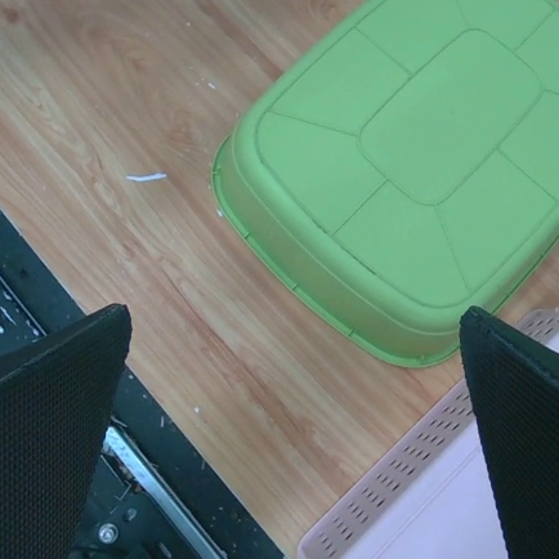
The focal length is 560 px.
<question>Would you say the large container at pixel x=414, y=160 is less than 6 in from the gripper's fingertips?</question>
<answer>no</answer>
